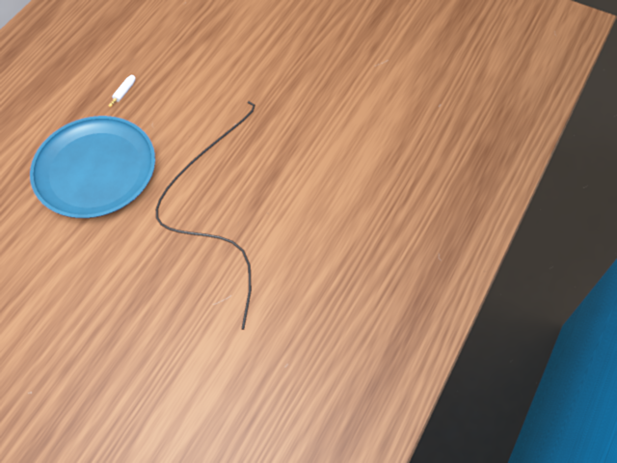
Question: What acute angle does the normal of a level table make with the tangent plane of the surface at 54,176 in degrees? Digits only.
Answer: 90

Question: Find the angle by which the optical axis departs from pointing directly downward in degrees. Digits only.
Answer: 30

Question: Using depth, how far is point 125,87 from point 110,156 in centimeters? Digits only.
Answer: 10.1

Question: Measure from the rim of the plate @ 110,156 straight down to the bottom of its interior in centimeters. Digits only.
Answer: 0.9

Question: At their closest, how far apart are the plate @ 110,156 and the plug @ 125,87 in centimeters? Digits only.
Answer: 2.0

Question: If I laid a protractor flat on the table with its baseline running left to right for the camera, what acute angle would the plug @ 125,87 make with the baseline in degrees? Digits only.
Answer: 64

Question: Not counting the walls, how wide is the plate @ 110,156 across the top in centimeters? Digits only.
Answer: 13.5

